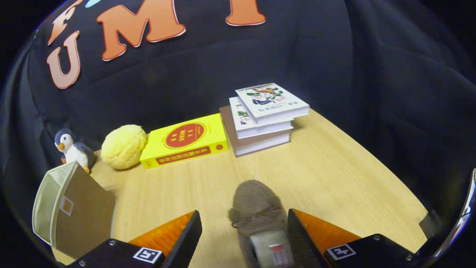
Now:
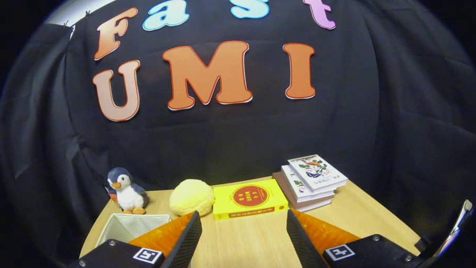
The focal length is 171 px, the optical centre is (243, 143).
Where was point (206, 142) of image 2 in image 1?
[143, 85]
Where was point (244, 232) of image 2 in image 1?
[170, 181]
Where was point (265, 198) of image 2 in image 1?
[200, 135]
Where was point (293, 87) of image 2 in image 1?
[235, 15]
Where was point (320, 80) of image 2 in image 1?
[269, 8]
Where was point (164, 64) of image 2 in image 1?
[98, 25]
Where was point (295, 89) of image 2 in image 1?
[238, 16]
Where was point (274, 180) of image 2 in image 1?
[218, 115]
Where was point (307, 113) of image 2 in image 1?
[258, 40]
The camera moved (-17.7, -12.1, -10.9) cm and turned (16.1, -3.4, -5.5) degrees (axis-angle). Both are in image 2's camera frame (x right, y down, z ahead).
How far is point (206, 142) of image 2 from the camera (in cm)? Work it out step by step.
Match in image 1: (143, 85)
Lens distortion: too large to triangulate
Depth ≈ 73.9 cm
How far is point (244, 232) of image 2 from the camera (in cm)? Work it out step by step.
Match in image 1: (170, 181)
Lens distortion: too large to triangulate
Depth ≈ 46.9 cm
